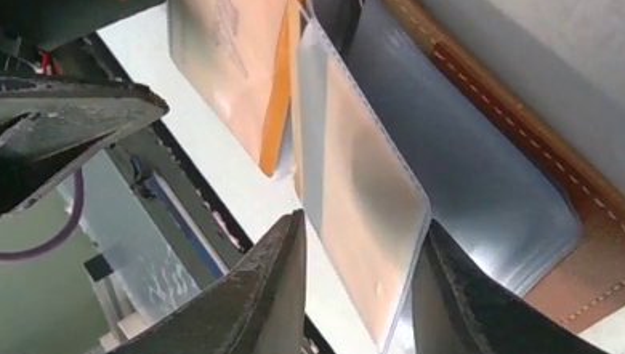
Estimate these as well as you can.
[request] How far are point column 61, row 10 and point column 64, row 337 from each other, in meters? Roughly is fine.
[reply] My estimate is 1.96 meters.
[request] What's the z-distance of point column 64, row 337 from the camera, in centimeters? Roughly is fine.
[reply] Roughly 203 centimeters from the viewpoint.
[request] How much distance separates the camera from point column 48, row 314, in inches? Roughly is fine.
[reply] I'd say 75 inches.
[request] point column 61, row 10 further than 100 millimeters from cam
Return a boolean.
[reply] true
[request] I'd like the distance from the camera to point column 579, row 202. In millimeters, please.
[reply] 122 millimeters from the camera.
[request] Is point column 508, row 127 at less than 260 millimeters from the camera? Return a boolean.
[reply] true
